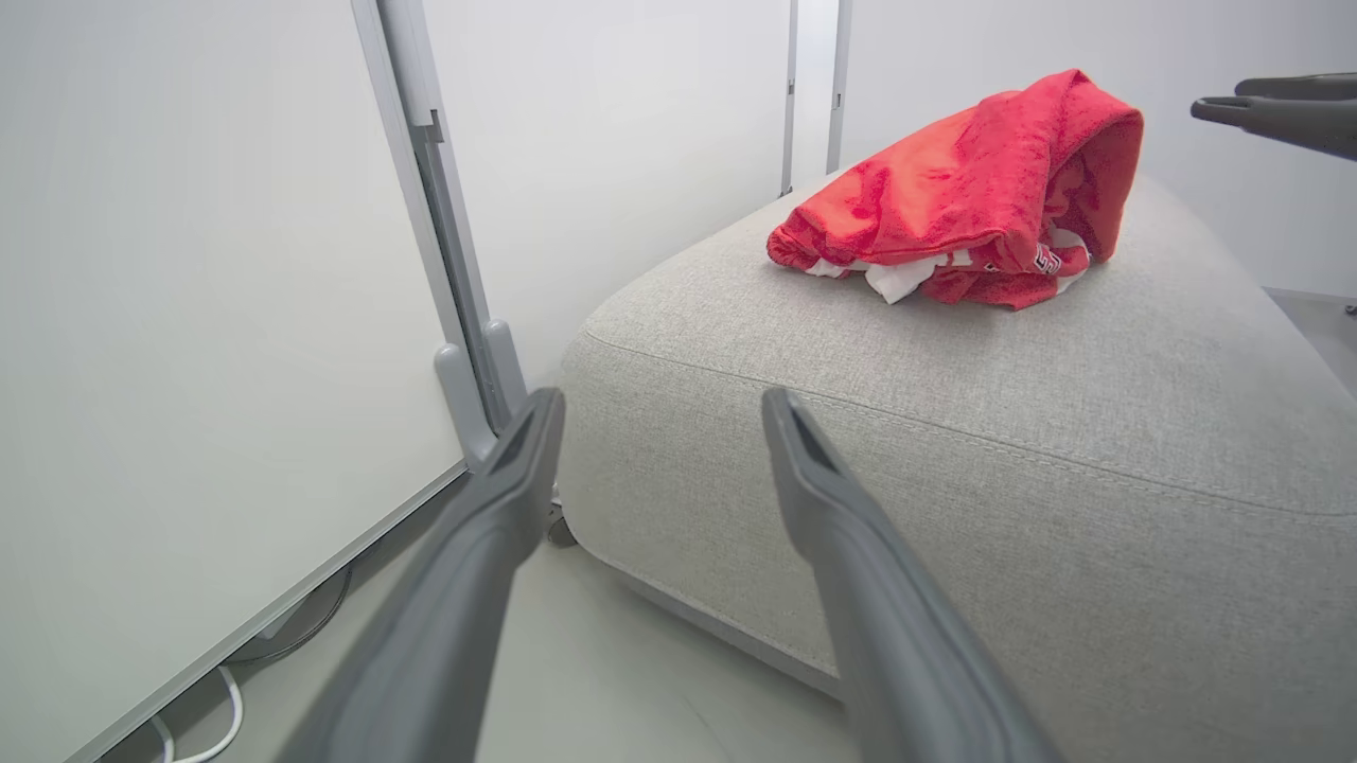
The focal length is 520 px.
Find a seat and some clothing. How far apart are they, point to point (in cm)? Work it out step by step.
Seat: pixel (953, 445), depth ≈ 28.3 cm
Clothing: pixel (953, 181), depth ≈ 32.6 cm
Offset across the image ≈ 16.3 cm
Depth offset = 32.6 - 28.3 = 4.3 cm
Straight-line distance = √(offset across the image² + depth offset²) = √(16.3² + 4.3²) = 16.9 cm
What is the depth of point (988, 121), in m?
0.323
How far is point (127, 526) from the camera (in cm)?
39.7
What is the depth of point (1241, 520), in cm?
22.5
